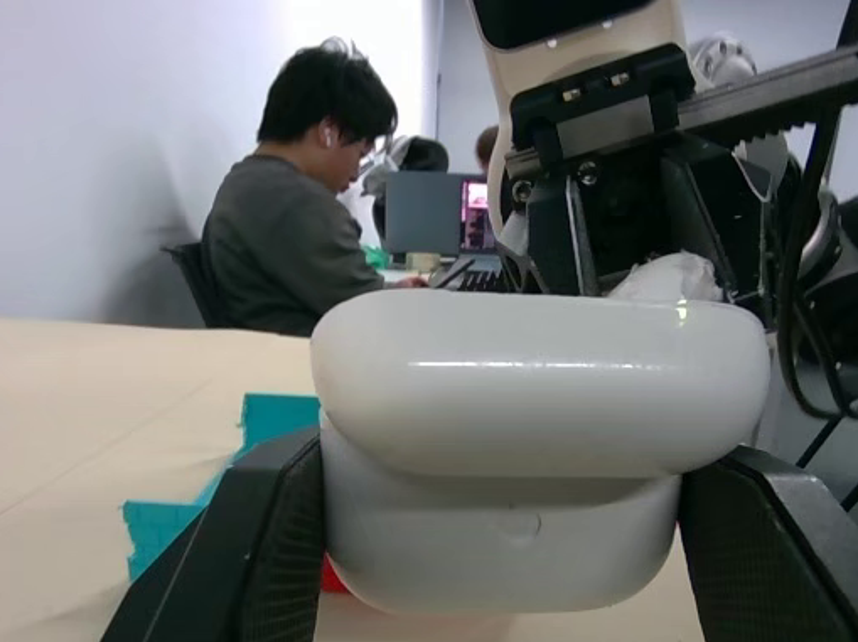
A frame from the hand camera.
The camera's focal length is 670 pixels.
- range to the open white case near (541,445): 8 centimeters
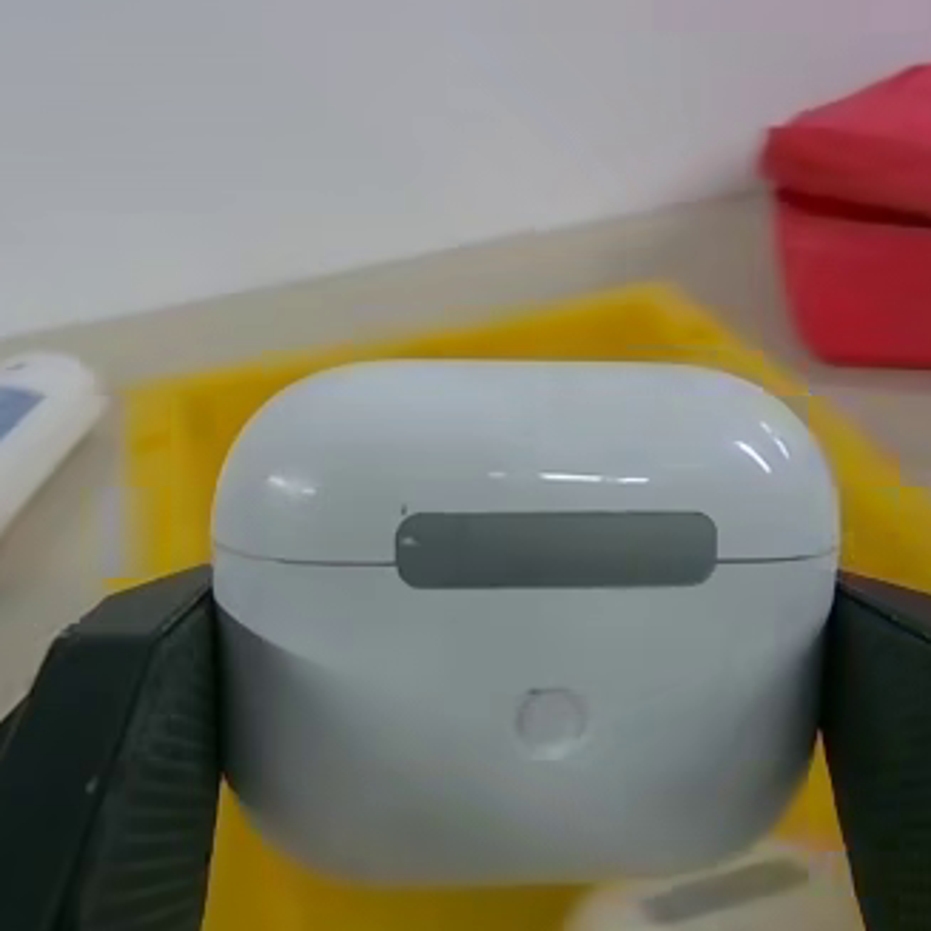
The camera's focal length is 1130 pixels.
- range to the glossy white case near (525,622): 9 centimeters
